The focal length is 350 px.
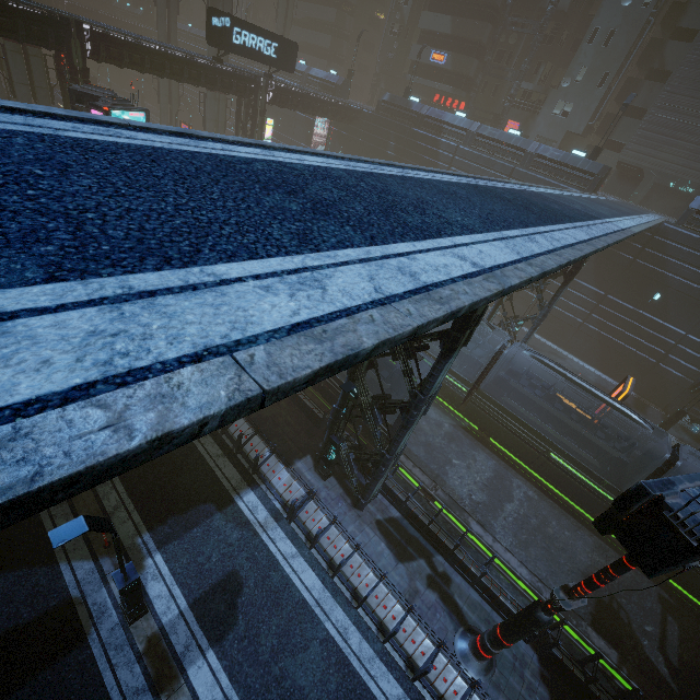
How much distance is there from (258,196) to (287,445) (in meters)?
13.7

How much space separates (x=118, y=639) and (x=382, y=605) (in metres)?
7.61

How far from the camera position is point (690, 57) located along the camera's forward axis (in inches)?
1164

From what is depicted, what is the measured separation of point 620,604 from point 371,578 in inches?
485

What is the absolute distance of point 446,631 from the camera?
1180 cm

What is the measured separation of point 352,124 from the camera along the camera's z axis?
1588 inches

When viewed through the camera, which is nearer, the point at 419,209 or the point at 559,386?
the point at 419,209

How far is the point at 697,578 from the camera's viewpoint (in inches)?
602

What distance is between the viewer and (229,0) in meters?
33.3

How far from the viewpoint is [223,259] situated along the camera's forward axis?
93.2 inches

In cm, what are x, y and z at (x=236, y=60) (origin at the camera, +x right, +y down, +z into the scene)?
(-1649, -4213, 5097)

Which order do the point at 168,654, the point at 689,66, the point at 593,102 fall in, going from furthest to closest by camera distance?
the point at 593,102, the point at 689,66, the point at 168,654

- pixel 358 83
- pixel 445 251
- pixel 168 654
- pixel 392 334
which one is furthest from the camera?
pixel 358 83

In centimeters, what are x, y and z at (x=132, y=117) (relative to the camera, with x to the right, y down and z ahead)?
(-1152, -1234, 1858)

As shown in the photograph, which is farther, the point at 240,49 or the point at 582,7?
the point at 582,7

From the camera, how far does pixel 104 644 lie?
30.7 feet

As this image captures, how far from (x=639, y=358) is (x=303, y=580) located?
1224 inches

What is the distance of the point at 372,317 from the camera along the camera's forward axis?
2.26 meters

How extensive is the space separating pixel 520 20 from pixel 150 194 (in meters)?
50.5

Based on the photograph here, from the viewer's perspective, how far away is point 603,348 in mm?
30250

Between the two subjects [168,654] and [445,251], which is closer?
[445,251]

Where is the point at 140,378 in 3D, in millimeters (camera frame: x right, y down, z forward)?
(-857, 119, 1432)

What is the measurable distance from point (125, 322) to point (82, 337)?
0.61ft
